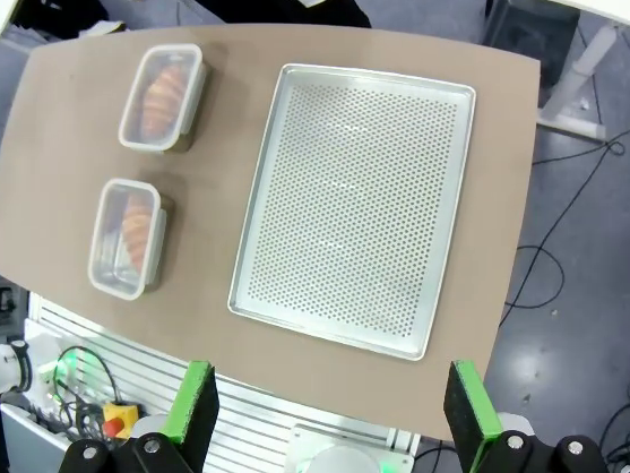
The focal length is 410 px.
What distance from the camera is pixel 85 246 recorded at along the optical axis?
728 mm

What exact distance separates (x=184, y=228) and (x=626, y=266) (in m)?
1.475

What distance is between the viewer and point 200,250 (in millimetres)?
657

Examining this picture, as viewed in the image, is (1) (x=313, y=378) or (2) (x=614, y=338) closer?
(1) (x=313, y=378)

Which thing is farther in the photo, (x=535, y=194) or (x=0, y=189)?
(x=535, y=194)

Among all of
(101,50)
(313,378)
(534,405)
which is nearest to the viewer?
(313,378)

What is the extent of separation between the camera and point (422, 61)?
0.581 metres

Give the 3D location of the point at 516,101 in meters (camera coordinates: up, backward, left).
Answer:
(0.207, -0.542, -0.300)

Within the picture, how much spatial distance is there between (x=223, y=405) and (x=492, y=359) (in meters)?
0.999

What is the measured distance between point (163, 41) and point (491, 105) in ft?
2.014

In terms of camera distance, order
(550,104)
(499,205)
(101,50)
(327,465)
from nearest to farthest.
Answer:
(499,205) → (327,465) → (101,50) → (550,104)

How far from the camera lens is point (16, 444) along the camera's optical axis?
894mm

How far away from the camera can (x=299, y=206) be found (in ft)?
2.020

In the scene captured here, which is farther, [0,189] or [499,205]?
[0,189]

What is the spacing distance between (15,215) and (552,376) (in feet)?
5.755

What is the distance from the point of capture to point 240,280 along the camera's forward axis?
634mm

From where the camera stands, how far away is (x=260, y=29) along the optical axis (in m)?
0.654

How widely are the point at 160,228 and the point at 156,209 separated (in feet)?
0.124

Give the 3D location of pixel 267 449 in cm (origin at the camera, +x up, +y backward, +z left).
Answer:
(-43.0, -74.9, 10.0)

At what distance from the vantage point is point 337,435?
0.715 meters

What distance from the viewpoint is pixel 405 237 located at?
57.2cm

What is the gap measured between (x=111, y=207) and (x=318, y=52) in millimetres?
443

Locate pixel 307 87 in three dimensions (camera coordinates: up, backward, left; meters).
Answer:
(0.238, -0.626, 0.014)
